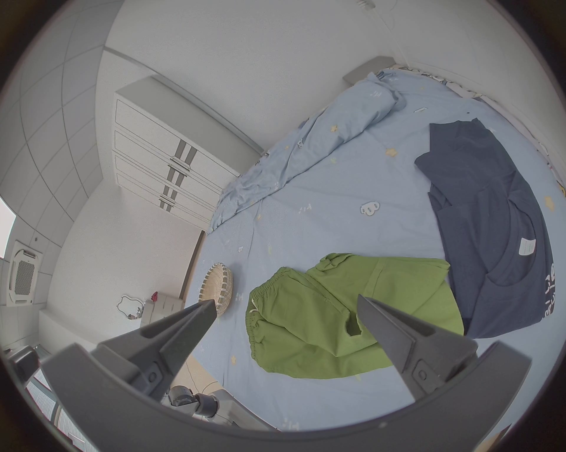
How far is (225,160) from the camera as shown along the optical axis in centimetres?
131.3

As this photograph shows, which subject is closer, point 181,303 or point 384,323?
point 384,323

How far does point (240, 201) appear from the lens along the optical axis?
96.6 centimetres

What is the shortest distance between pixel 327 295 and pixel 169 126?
1.590 m

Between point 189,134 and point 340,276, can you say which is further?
point 189,134

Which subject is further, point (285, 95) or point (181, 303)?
point (181, 303)

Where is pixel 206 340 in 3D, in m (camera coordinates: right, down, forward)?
(-0.375, 0.567, 0.595)

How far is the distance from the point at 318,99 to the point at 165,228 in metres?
2.963

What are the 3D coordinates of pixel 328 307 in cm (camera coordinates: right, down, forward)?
(9.5, 16.5, 28.2)

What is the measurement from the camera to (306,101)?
1170 mm

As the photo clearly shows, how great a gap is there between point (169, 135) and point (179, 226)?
6.165 ft

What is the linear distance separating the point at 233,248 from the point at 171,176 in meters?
1.365

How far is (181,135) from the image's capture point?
1046 mm

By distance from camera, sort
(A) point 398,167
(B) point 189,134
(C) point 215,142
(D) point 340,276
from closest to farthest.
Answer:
(D) point 340,276
(A) point 398,167
(B) point 189,134
(C) point 215,142

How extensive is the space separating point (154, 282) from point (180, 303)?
0.668 m

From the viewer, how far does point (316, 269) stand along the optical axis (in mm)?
346

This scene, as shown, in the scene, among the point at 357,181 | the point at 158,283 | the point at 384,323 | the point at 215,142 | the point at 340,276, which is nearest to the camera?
the point at 384,323

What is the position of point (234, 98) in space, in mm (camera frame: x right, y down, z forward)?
(-473, -1257, 1194)

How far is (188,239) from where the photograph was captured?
8.909 ft

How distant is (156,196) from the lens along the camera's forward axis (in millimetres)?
1774

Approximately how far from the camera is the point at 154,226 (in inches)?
87.40

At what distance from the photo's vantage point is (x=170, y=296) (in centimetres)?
249.8

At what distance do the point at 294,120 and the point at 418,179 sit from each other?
1448 millimetres
